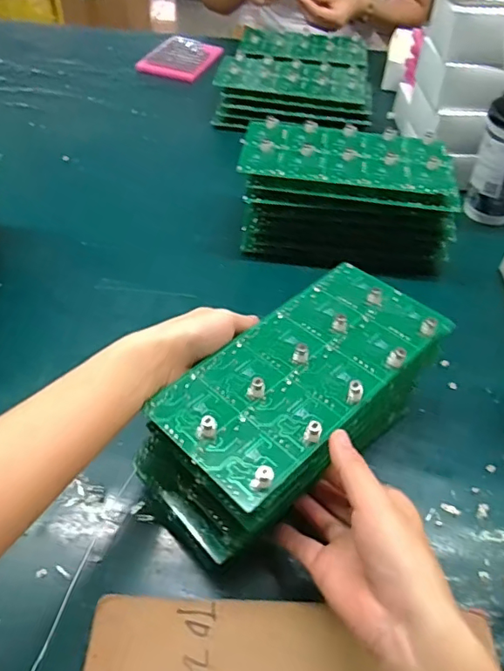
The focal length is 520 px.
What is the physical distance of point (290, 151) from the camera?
1.911 feet

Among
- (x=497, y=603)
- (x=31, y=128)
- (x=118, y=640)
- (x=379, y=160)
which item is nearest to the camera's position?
(x=118, y=640)

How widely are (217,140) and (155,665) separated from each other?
28.46 inches

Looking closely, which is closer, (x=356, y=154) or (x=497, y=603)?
(x=497, y=603)

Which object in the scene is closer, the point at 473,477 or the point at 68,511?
the point at 68,511

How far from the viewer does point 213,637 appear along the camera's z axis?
1.105 feet

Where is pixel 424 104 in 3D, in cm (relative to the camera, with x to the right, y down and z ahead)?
(23.3, -31.3, 70.4)

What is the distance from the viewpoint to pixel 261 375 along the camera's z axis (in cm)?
37.8

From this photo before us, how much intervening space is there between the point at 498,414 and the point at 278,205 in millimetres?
312

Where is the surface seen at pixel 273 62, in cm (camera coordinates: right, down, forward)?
(3.6, -45.7, 87.1)

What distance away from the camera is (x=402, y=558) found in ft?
0.893

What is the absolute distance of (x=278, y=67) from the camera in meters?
0.861

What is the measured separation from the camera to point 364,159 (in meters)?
0.579

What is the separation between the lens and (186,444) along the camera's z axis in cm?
33.5

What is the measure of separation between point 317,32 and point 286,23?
0.127m

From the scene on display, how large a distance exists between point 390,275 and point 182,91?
0.556 meters

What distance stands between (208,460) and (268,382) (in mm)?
74

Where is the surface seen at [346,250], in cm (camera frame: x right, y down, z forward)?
(11.0, -9.9, 60.5)

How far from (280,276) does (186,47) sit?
1.996ft

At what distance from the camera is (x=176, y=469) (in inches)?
14.95

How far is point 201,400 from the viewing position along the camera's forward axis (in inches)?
14.20

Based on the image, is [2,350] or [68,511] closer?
[68,511]

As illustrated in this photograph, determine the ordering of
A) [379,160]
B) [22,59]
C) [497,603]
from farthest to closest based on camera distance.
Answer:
1. [22,59]
2. [379,160]
3. [497,603]
